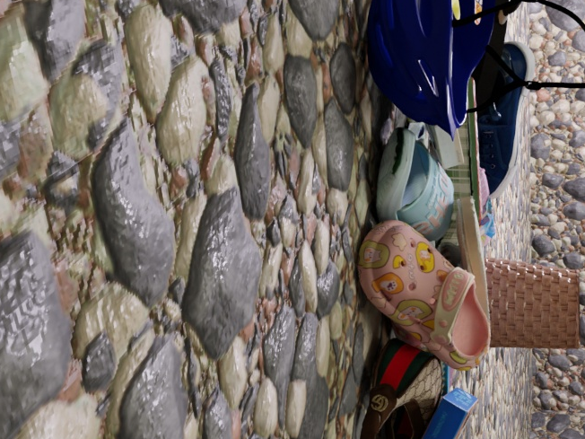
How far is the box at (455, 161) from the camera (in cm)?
105.8
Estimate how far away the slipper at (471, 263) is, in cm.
98.0
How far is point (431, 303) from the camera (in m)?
0.795
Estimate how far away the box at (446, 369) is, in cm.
116.8
